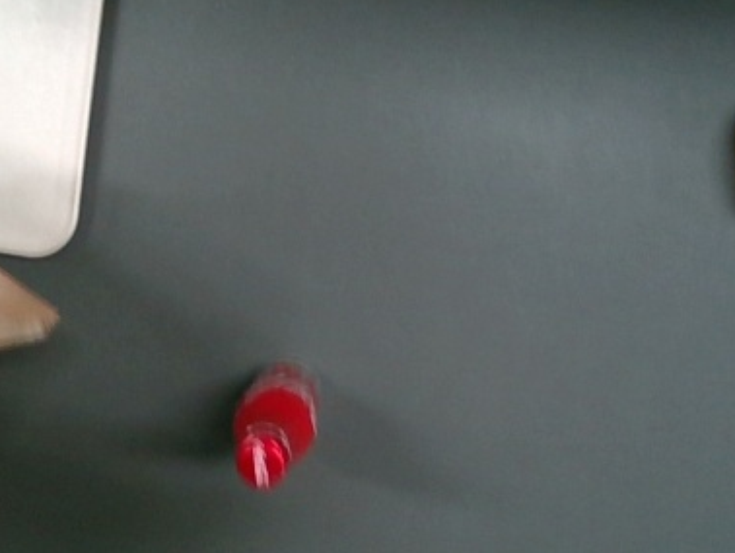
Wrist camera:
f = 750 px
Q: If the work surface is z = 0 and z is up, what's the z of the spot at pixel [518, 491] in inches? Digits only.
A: 0.0
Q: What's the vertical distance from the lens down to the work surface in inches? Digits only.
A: 22.8
